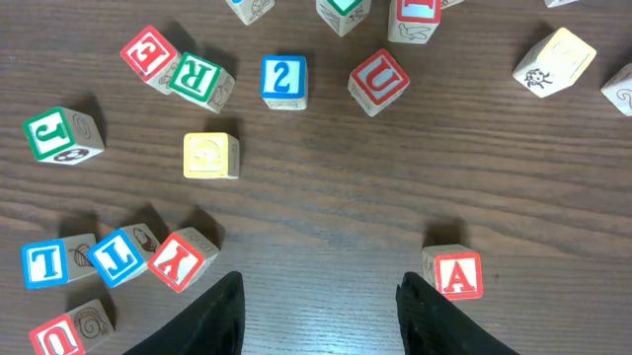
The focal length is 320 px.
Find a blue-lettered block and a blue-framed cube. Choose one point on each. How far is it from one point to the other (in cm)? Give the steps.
Blue-lettered block: pixel (283, 68), depth ≈ 21.7 cm
Blue-framed cube: pixel (44, 264), depth ≈ 21.5 cm
Difference across the image ≈ 20.9 cm
Depth difference = 21.7 − 21.5 = 0.2 cm
Distance = √(difference across the image² + depth difference²) = √(20.9² + 0.2²) = 20.9 cm
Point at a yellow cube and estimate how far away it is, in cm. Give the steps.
Location: (211, 148)
Edge pixels: (184, 155), (239, 155)
Size in pixels = 239 − 184 = 55 px
Real size ≈ 3.7 cm
Depth = focal length × real size / size in pixels = 320 × 3.7 / 55 = 21.5 cm
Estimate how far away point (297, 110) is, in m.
0.246
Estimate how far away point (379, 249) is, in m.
0.241
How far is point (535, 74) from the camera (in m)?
0.224
